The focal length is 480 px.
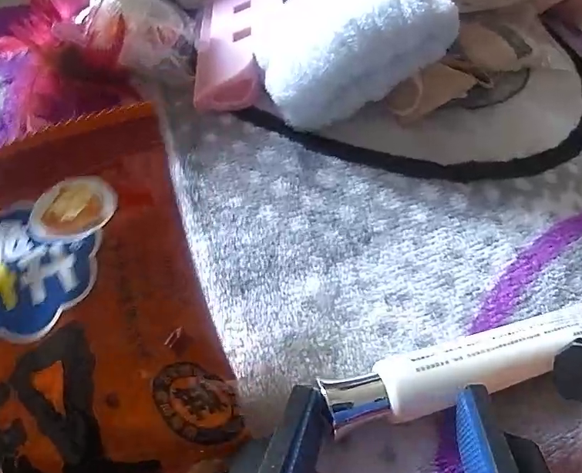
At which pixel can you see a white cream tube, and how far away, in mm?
(479, 363), 118 mm

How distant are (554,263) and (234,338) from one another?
12.1 centimetres

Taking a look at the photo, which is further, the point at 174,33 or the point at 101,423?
the point at 174,33

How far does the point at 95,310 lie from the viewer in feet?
0.358

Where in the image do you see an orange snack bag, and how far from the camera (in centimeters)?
[44,320], 10.4 centimeters

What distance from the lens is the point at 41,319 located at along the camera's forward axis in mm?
104

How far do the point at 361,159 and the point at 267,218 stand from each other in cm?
4.8

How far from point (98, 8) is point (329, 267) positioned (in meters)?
0.152

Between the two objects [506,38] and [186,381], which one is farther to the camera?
[506,38]

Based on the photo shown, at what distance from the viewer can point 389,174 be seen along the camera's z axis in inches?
7.22

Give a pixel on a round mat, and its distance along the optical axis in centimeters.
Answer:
(514,143), 20.3 centimeters

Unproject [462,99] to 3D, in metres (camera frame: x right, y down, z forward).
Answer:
(0.083, -0.070, 0.218)

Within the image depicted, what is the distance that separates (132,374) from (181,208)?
0.076 m

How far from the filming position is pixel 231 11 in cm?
22.5

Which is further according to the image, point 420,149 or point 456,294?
point 420,149

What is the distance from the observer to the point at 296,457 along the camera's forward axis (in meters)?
0.088

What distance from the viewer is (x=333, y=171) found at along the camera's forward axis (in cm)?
18.1

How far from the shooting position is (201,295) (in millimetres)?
130

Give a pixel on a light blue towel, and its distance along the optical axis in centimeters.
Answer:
(360, 38), 16.5 centimeters

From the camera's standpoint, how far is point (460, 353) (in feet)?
0.395

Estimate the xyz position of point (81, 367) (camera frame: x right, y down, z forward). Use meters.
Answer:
(-0.051, 0.029, 0.101)
